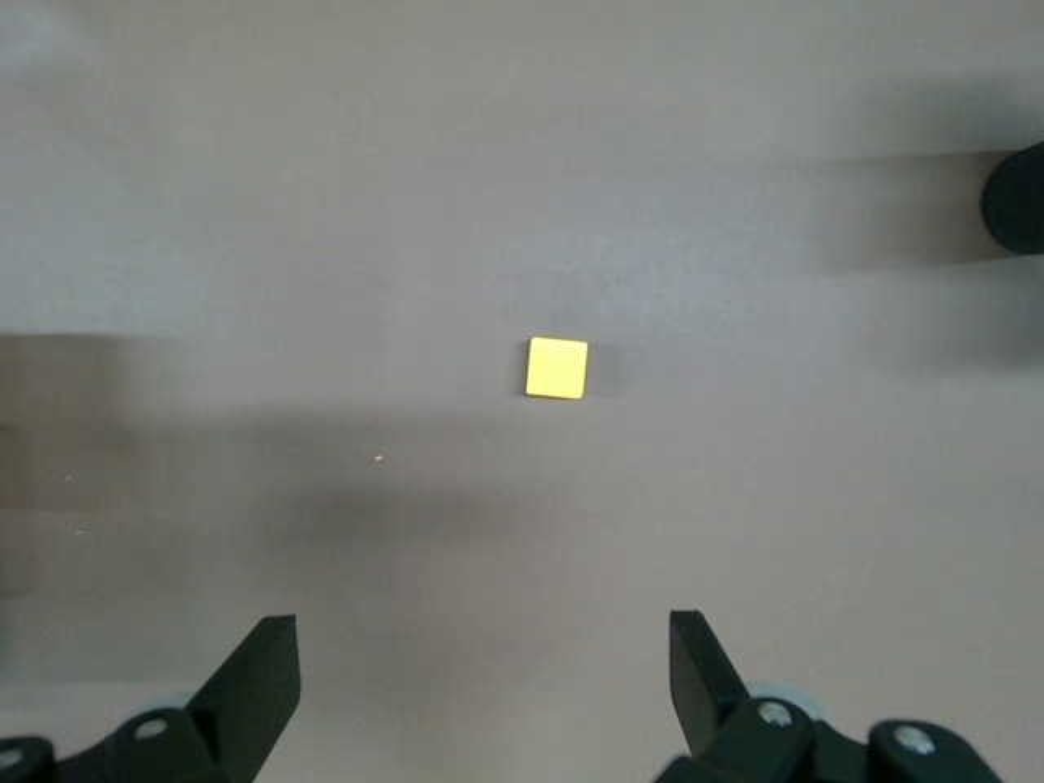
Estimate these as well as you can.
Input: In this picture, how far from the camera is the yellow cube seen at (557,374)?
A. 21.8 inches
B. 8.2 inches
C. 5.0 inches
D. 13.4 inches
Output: A.
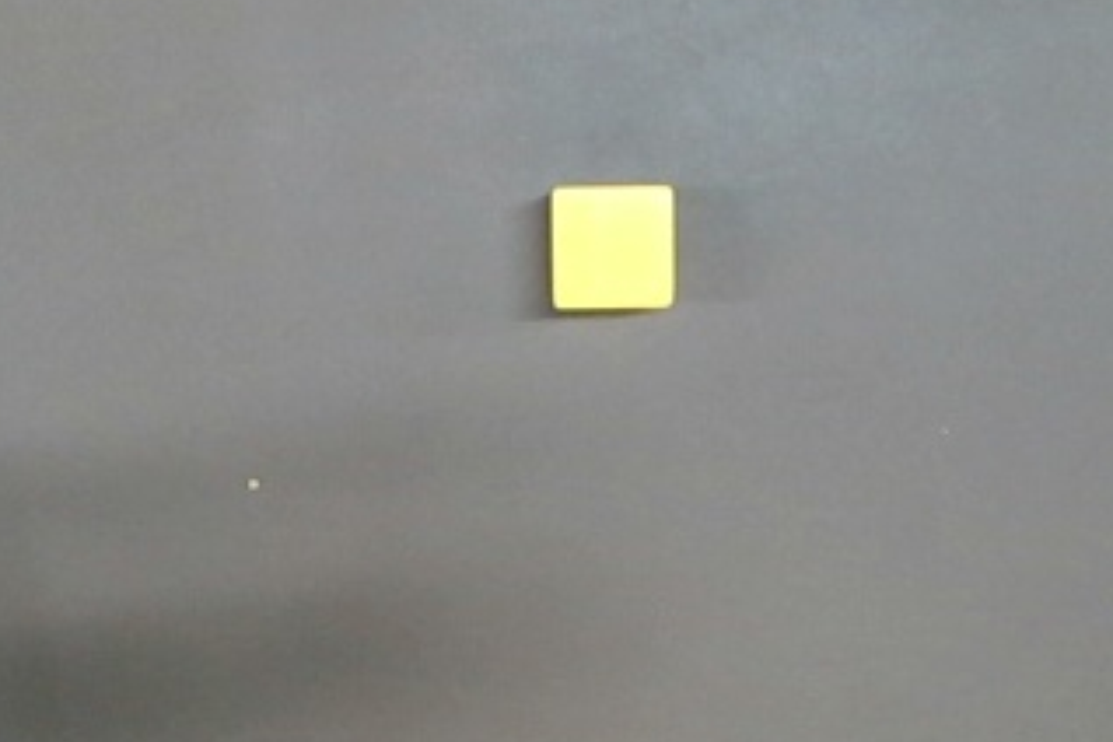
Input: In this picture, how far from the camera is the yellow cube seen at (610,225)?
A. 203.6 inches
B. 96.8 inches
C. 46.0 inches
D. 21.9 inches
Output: D.
